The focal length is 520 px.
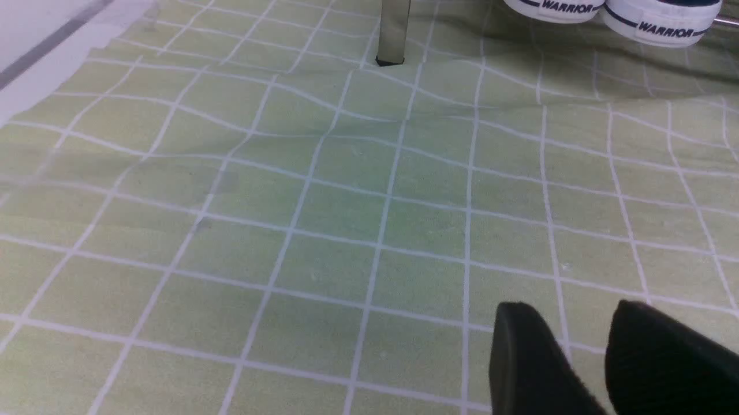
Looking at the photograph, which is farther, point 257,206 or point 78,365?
point 257,206

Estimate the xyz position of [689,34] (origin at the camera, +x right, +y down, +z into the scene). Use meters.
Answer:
(0.192, -0.109, 0.317)

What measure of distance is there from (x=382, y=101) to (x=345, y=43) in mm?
89

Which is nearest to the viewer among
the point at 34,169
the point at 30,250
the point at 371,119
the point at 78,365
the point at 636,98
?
the point at 78,365

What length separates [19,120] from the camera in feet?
1.058

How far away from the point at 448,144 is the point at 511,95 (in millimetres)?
90

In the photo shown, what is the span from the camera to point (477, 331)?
250mm

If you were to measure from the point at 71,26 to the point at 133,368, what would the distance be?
0.310 meters

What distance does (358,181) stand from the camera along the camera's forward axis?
31.1 cm

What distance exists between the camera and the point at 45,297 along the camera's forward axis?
0.242m

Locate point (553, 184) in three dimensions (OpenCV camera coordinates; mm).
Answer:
(114, -19, 329)

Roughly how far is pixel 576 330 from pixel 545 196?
9.3cm

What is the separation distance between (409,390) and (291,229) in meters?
0.108

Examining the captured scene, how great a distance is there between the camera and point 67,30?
0.402m

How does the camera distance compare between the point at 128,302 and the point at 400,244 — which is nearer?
the point at 128,302

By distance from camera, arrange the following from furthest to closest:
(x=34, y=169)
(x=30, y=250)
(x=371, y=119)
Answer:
1. (x=371, y=119)
2. (x=34, y=169)
3. (x=30, y=250)

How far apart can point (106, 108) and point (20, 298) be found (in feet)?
0.478

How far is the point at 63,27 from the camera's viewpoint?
40.4 centimetres

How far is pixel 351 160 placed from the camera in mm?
323

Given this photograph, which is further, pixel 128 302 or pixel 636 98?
pixel 636 98

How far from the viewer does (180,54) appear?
394 millimetres

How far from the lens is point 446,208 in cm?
30.4

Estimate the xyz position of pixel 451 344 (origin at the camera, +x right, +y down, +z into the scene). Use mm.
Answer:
(37, 61, 244)
